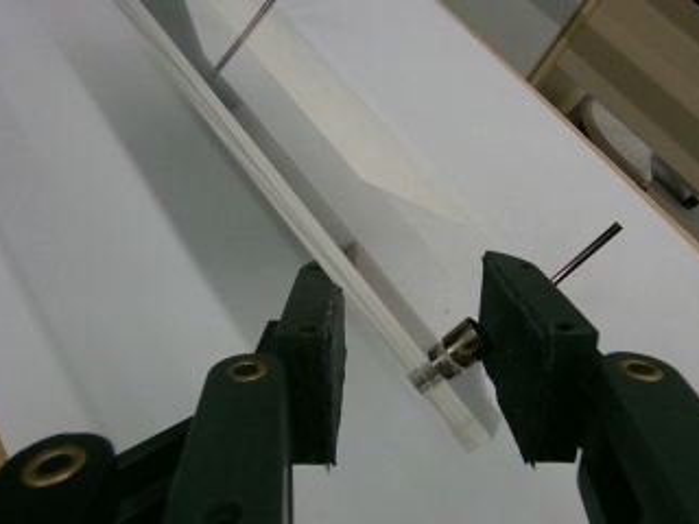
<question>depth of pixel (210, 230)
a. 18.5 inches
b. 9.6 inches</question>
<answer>b.</answer>
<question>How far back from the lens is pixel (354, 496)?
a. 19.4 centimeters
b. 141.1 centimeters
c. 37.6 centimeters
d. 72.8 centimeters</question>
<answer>a.</answer>
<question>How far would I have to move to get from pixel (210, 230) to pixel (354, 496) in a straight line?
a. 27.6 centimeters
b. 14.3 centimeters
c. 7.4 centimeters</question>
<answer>b.</answer>
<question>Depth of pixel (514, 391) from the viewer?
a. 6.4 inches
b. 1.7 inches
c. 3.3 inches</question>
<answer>c.</answer>
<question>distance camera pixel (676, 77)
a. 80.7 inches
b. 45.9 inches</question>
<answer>b.</answer>
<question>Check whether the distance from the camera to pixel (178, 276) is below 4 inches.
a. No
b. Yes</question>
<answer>a.</answer>
